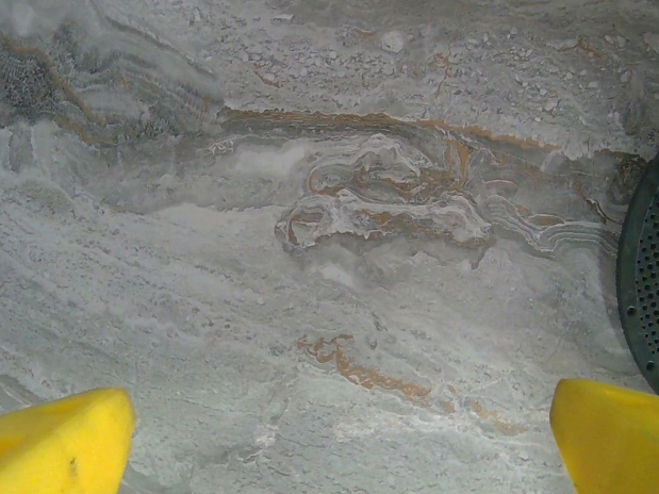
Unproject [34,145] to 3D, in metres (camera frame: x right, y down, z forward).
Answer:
(-0.145, -0.050, 0.204)

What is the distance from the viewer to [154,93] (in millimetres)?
202

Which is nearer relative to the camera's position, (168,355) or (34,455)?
(34,455)

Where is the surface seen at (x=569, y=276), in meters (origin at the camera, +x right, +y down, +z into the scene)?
(0.120, 0.015, 0.207)

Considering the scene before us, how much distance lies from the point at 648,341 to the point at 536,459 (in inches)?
3.24

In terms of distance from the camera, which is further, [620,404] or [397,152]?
[397,152]

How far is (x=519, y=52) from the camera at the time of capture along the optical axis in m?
0.20

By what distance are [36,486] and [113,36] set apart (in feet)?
0.66

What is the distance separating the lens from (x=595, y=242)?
20.5cm

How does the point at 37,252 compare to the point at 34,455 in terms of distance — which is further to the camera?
the point at 37,252

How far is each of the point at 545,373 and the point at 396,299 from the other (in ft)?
0.28

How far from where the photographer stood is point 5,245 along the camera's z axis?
0.21 meters

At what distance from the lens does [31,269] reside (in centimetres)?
20.8

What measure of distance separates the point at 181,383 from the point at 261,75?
15.8 cm

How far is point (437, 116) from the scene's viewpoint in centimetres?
20.2

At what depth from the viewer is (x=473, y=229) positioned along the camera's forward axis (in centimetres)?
20.5

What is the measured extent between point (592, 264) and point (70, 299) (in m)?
0.26

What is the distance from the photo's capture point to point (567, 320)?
0.683 feet

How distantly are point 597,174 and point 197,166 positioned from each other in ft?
0.65

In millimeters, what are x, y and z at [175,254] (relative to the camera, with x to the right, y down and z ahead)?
(-76, 4, 207)

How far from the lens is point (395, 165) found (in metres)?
0.20
